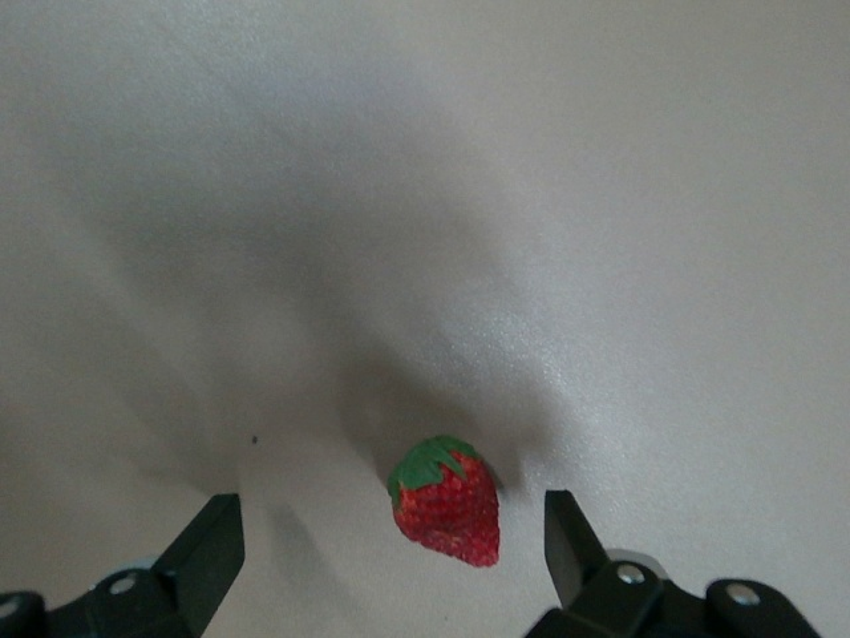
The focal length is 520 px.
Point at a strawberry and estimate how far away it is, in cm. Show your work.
Position in the image: (441, 488)
Endpoints: (443, 436), (443, 553)
Size in pixels = 553 - 436 = 117 px
True size: about 3.2 cm
Distance = focal length * true size / size in pixels = 520 * 3.2 / 117 = 14.2 cm
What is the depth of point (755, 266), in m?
0.158
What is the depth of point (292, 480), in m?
0.159
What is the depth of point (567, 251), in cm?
15.5
